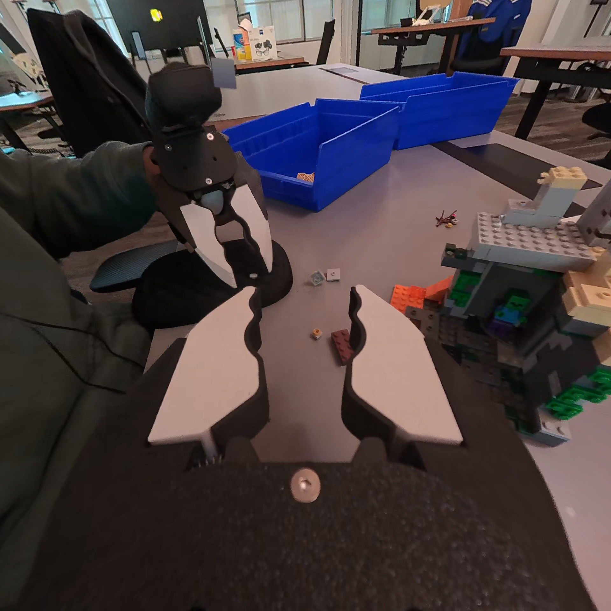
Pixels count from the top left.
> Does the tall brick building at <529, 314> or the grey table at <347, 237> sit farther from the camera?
The grey table, it's more distant.
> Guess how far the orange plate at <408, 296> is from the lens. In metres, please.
The orange plate at <408, 296> sits about 0.278 m away.
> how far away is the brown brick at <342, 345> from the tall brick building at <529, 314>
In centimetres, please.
The distance is about 15.9 cm.
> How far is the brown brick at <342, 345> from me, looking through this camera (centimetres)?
That's 23.4 cm.
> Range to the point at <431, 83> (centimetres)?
I'd say 70.2 cm.
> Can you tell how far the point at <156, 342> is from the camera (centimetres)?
Approximately 26.4 cm.
